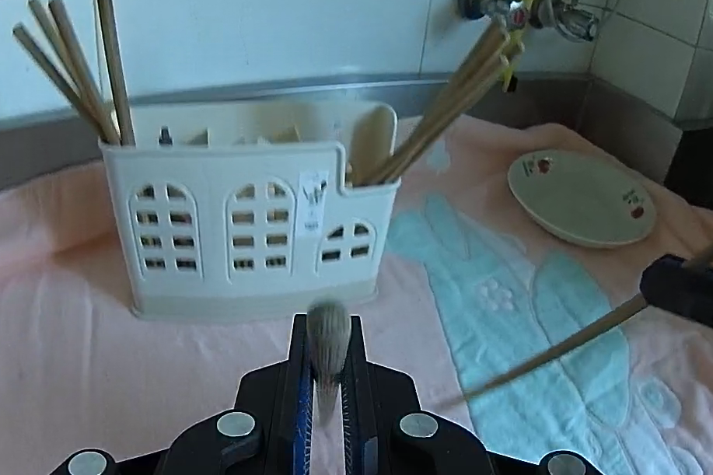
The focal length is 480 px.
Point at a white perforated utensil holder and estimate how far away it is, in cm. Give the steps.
Pixel: (238, 221)
Edge pixels: (115, 216), (392, 206)
Size in the image = √((392 − 115)² + (216 − 206)²) = 277 px
Physical size ≈ 18.5 cm
Depth = focal length × physical size / size in the image = 480 × 18.5 / 277 = 32.1 cm
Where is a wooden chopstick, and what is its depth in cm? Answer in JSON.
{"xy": [113, 73], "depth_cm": 23.3}
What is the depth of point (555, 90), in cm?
58.6
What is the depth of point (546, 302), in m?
0.39
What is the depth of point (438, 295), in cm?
38.6
